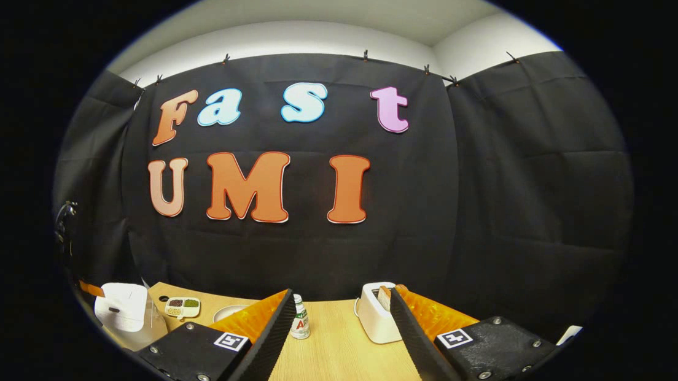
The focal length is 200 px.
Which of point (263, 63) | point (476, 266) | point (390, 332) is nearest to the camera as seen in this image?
point (390, 332)

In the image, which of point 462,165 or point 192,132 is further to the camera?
point 462,165

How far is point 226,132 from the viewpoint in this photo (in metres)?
0.731

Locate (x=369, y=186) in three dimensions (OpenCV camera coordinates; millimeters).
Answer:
(126, -18, 811)

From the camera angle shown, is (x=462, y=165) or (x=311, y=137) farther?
(x=462, y=165)

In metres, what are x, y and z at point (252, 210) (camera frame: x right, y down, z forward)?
(-0.356, 0.086, 0.752)

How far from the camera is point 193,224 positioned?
27.94 inches

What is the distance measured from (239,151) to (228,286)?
0.708 meters

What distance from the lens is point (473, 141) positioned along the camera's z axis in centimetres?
80.6

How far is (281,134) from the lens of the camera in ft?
2.511

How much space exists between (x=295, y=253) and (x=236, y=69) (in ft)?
3.536

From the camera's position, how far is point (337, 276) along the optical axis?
79.1 centimetres

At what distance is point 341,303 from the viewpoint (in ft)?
2.266

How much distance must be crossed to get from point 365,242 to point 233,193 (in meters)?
0.602

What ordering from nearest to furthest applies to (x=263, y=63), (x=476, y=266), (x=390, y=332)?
(x=390, y=332)
(x=476, y=266)
(x=263, y=63)

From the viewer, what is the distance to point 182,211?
70.3 cm

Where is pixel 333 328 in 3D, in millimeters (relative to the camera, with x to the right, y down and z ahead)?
(-18, 522, 511)

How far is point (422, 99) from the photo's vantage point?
2.861 feet

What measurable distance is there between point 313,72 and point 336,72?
0.368 ft

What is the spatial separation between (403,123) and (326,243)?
0.701 meters

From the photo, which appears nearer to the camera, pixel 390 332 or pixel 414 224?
pixel 390 332

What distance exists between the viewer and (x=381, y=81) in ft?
2.745

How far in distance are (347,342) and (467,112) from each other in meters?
1.296
